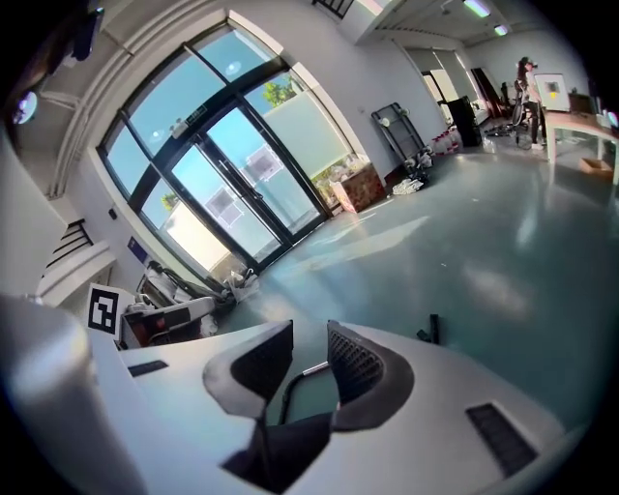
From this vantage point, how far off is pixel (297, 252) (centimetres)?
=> Roughly 221.5 centimetres.
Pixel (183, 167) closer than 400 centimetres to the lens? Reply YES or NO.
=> YES
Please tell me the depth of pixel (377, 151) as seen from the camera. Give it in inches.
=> The camera is 73.7 inches from pixel (377, 151).
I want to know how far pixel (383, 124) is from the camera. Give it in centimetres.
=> Maybe 160.5 centimetres.
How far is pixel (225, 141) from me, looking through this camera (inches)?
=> It's 66.1 inches away.
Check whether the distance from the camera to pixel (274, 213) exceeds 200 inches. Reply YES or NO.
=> NO
